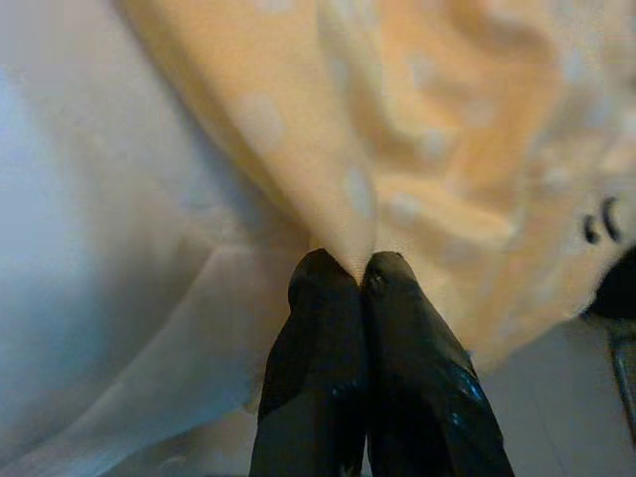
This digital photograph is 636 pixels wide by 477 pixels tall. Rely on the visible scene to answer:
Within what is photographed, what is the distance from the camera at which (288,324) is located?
0.228ft

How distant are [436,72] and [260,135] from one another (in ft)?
0.241

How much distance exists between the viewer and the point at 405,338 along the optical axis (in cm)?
6.4

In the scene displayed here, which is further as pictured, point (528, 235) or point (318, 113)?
point (528, 235)

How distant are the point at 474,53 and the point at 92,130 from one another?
0.110 meters

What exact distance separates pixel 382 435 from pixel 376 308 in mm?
20

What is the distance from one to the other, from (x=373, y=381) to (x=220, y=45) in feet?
0.212

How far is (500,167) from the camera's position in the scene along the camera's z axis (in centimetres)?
12.9

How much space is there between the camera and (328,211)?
0.260ft

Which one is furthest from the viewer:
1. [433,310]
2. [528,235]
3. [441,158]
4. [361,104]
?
[528,235]

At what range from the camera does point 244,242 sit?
0.101 meters

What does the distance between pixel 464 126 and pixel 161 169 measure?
0.300 feet

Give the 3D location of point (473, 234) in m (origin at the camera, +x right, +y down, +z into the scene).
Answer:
(0.048, -0.003, 0.128)

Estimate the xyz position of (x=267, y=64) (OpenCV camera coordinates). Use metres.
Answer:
(-0.010, -0.033, 0.074)

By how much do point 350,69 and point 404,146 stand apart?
0.098 feet

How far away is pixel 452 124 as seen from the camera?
126mm

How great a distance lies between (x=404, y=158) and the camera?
117 mm

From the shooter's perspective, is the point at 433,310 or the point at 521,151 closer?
the point at 433,310

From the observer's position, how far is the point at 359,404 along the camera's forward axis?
6.1cm

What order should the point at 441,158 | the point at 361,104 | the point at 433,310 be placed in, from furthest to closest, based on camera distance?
the point at 441,158, the point at 361,104, the point at 433,310

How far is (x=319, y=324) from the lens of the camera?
0.066 meters

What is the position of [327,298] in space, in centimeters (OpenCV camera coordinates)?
(0.1, 1.0, 7.1)

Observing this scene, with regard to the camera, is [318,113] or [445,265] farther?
[445,265]
